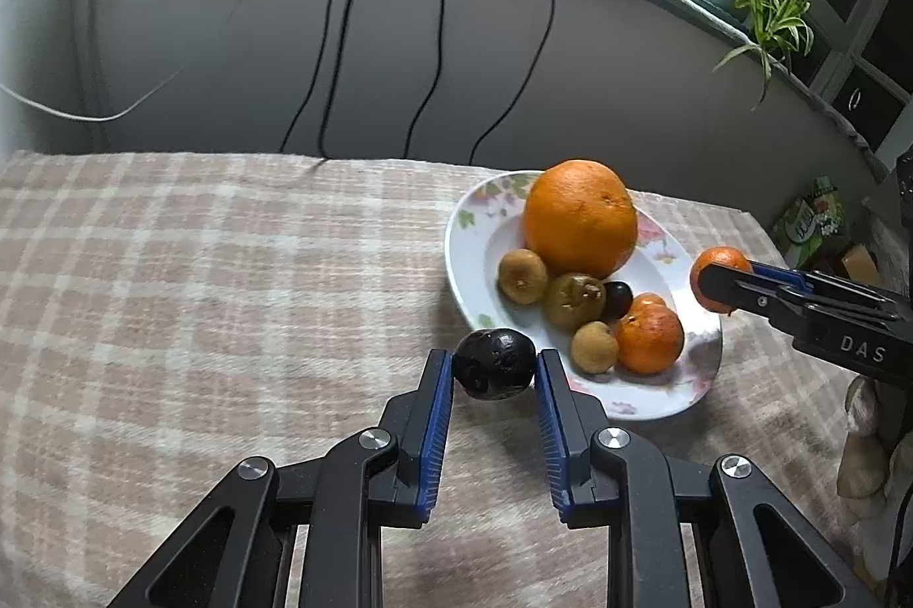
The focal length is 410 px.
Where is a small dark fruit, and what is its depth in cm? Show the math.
Position in the image: (495, 365)
Endpoints: (452, 364), (536, 364)
Size in the image = 536 - 452 = 84 px
True size ~ 2.4 cm
Depth = focal length * true size / size in the image = 410 * 2.4 / 84 = 11.7 cm
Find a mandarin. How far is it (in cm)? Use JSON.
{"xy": [650, 338], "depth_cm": 19.2}
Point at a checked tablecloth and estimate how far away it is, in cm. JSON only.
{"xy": [171, 295], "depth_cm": 15.7}
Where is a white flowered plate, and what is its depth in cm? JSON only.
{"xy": [482, 214], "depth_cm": 23.3}
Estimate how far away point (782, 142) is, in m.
0.56
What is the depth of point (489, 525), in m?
0.14
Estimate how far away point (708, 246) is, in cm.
35.6
